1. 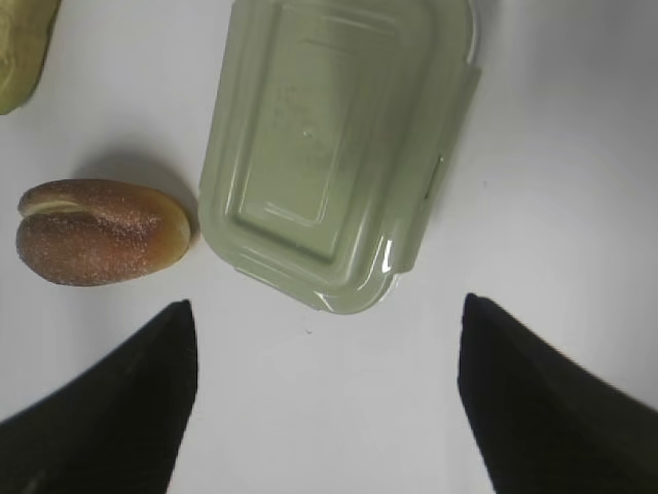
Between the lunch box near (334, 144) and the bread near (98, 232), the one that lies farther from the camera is the bread.
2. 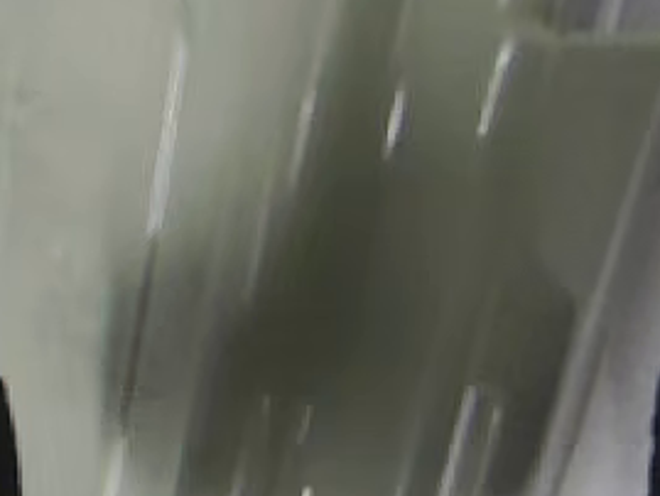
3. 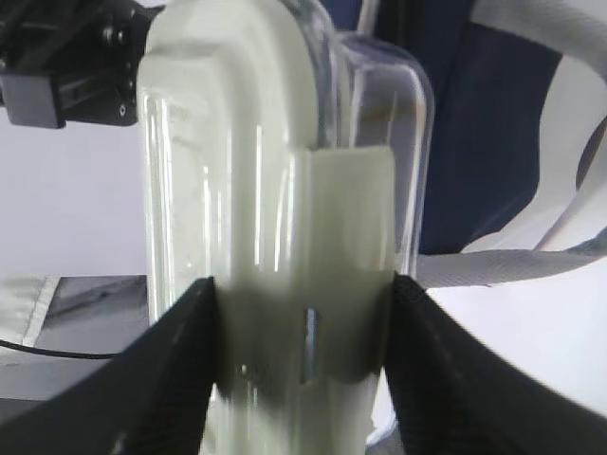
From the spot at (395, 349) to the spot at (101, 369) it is sixty-three millimetres.
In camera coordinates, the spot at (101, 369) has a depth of seventy-eight millimetres.
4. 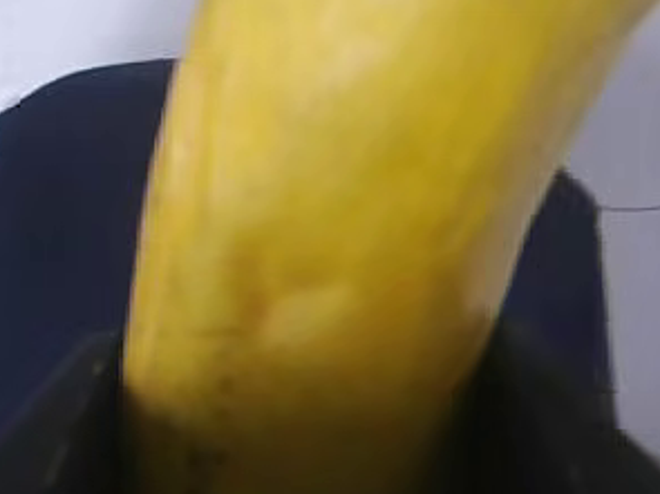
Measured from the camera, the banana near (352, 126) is eighty-two millimetres away.
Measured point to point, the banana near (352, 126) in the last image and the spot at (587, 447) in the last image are thirty-four millimetres apart.
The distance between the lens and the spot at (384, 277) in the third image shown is ninety-five millimetres.
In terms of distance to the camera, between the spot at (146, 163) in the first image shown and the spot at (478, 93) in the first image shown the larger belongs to the spot at (146, 163) in the first image shown.
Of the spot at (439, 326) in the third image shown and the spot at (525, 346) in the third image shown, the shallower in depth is the spot at (439, 326) in the third image shown.
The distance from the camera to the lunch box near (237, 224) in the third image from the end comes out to one hundred thirteen millimetres.
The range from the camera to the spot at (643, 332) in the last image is three hundred seventy-seven millimetres.
